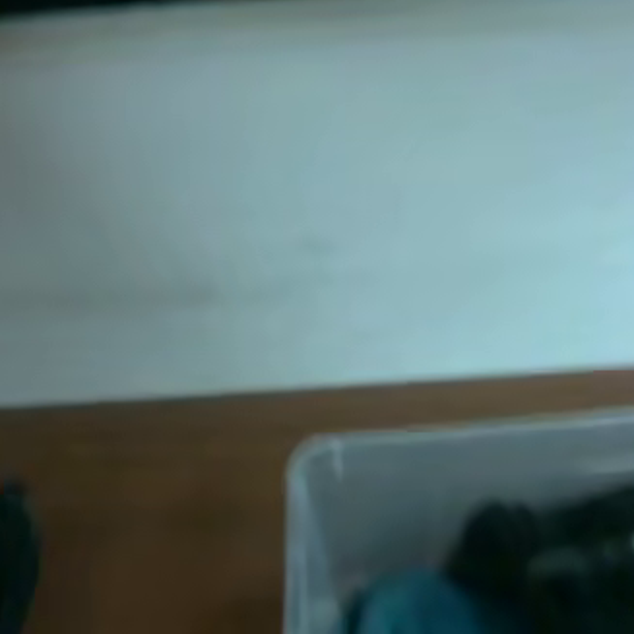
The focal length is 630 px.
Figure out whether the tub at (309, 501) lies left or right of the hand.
left
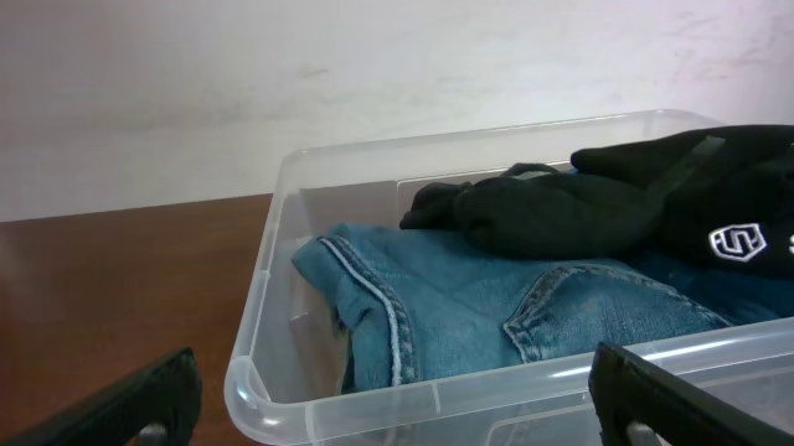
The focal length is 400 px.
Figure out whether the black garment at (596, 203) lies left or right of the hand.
right
